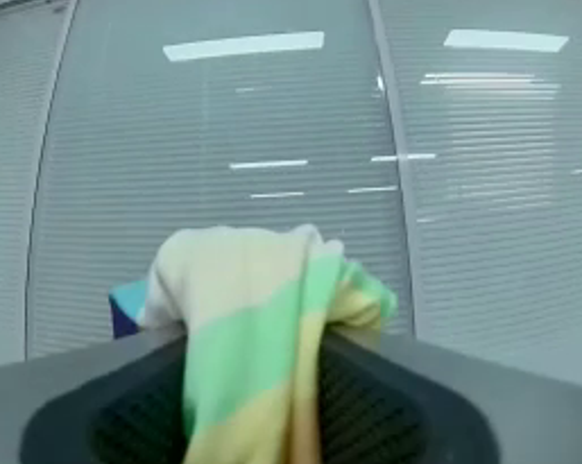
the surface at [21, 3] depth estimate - 36.8 in.
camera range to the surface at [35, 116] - 35.5 in.
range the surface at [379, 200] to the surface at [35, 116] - 43.1 in.
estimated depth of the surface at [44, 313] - 34.0 in.
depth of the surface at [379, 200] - 34.0 in.
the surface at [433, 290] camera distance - 33.1 in.
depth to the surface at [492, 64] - 34.6 in.
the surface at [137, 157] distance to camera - 34.8 in.
